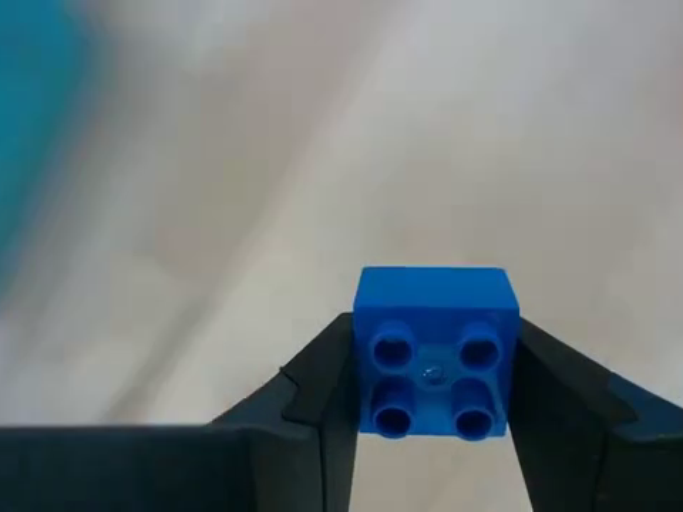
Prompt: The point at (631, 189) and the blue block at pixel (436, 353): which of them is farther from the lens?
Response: The point at (631, 189).

